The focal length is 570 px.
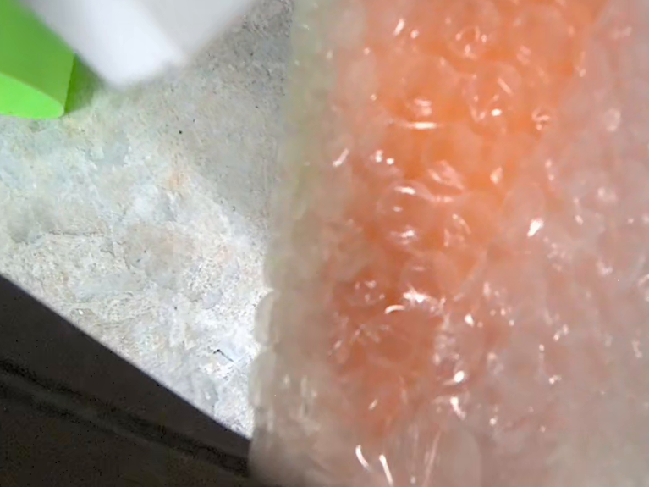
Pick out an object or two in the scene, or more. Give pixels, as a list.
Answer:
- orange wine glass (469,185)

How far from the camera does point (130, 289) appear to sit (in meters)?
0.244

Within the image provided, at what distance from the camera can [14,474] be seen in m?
0.069

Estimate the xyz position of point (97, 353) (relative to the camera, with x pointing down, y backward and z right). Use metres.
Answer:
(0.014, -0.089, -0.030)

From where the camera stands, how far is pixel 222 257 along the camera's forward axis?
0.226 m

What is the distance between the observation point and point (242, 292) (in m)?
0.221

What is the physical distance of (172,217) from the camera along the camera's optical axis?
0.784 feet

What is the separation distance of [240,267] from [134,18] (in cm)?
16.8

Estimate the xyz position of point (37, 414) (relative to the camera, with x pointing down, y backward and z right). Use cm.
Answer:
(1.8, -7.4, -3.1)

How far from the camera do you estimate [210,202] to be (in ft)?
0.760

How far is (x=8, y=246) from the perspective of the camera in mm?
282

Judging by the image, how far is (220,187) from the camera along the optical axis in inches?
9.08
